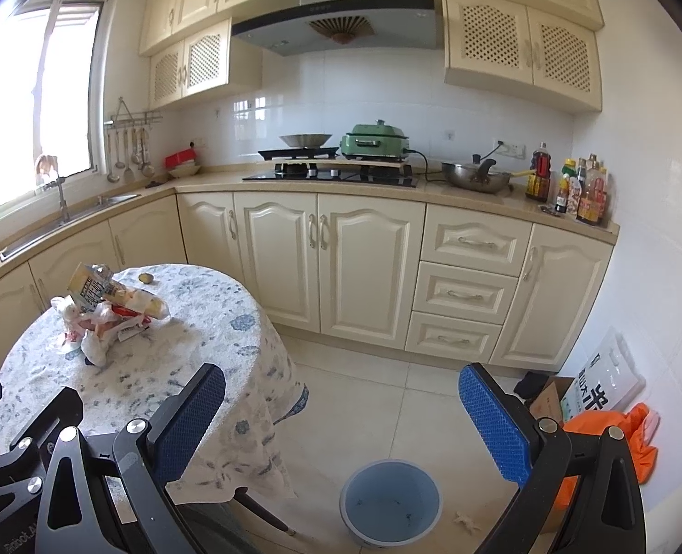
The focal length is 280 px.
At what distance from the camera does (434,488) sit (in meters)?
0.510

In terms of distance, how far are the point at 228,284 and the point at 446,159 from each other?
1272 mm

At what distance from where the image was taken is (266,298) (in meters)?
1.339

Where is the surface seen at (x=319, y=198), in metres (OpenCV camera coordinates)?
(-0.081, -0.294, 1.026)

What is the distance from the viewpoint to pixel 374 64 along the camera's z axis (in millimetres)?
1186

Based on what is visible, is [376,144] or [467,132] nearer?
[376,144]

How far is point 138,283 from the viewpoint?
19.19 inches

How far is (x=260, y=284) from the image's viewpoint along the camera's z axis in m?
1.314

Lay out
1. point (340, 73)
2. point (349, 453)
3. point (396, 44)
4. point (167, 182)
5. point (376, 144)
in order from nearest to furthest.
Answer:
point (349, 453) → point (376, 144) → point (396, 44) → point (340, 73) → point (167, 182)

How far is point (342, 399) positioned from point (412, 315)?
0.446 meters

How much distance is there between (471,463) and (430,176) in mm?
1221

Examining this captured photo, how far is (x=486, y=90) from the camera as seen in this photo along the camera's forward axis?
1.062 meters

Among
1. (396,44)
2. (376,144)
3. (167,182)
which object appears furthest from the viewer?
(167,182)

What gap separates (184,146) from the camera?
1.734 meters

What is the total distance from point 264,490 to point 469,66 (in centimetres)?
139.6

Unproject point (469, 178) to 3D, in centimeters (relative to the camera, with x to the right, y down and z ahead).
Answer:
(50.2, -38.6, 98.0)

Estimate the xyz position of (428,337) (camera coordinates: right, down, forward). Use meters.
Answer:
(0.374, 0.254, 1.147)

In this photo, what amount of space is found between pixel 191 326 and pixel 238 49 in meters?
1.571

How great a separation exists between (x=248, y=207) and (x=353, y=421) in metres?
0.964

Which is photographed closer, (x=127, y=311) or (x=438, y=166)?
(x=127, y=311)

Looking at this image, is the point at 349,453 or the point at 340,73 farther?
the point at 340,73

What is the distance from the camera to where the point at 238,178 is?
4.044ft

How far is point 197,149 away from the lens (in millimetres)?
1723
